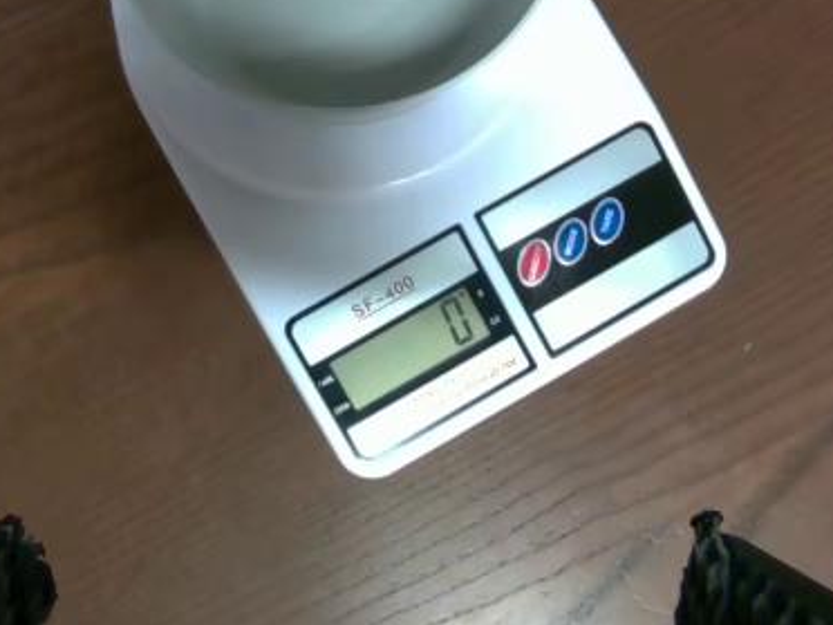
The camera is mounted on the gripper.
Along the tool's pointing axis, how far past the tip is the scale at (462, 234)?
Roughly 160 mm.
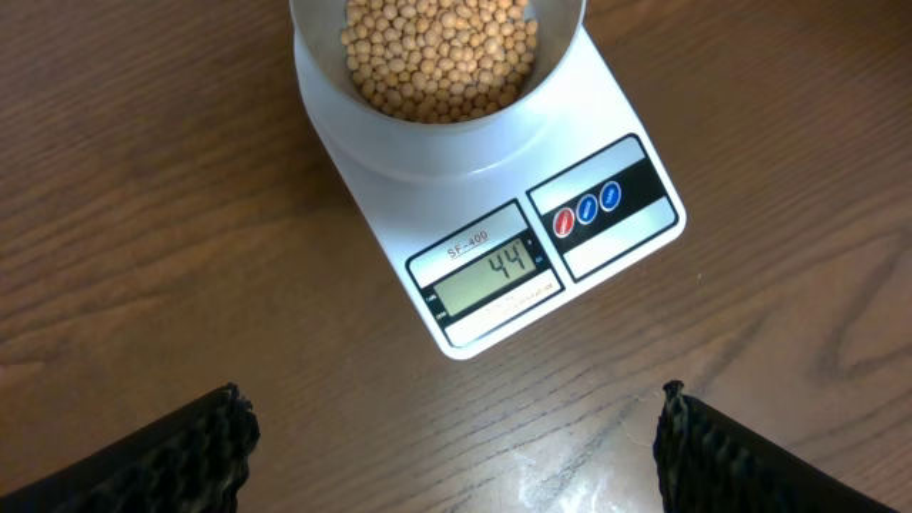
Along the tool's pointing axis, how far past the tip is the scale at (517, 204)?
Roughly 160 mm.
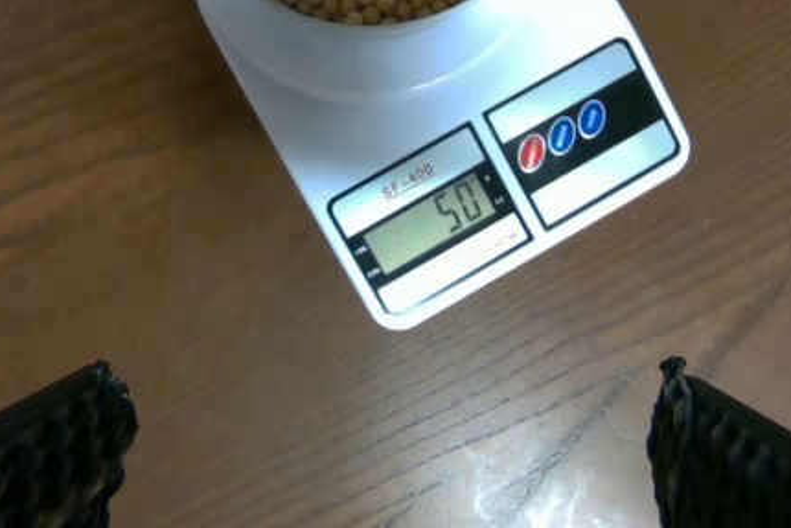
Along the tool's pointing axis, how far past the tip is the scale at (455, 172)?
Roughly 152 mm.
